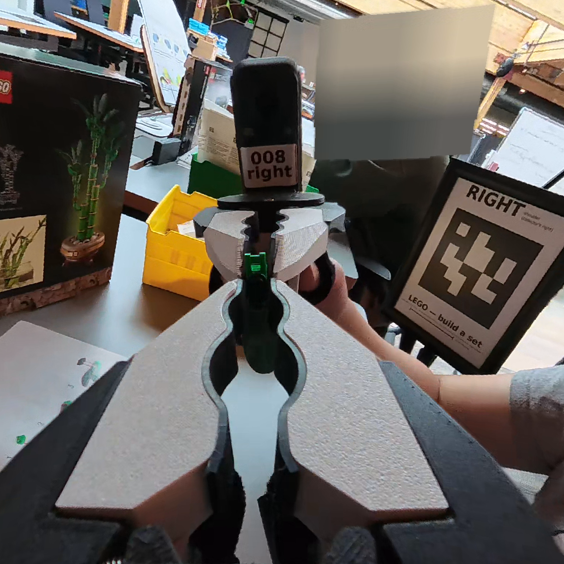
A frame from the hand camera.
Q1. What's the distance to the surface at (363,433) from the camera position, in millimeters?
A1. 75

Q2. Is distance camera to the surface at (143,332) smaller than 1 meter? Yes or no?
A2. yes

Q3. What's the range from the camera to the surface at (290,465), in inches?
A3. 2.7

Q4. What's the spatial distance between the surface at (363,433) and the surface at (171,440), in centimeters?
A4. 3.7

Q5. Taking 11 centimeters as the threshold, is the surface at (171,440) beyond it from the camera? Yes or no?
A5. no

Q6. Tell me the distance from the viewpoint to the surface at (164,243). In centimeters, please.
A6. 56.6

